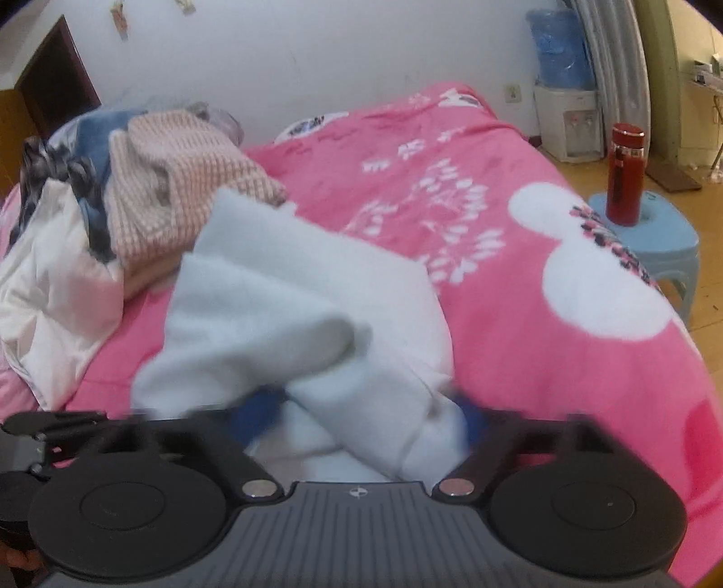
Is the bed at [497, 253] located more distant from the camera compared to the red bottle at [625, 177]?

no

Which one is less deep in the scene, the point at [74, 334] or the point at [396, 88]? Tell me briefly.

Should be the point at [74, 334].

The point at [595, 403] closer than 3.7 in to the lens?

no

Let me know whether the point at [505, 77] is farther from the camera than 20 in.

yes

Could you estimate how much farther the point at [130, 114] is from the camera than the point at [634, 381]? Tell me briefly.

Around 11.0 in, I think.

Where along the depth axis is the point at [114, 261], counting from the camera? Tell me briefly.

Roughly 13.7 in.

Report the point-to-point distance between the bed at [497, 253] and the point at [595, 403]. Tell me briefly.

Around 4.9 in, point to point.

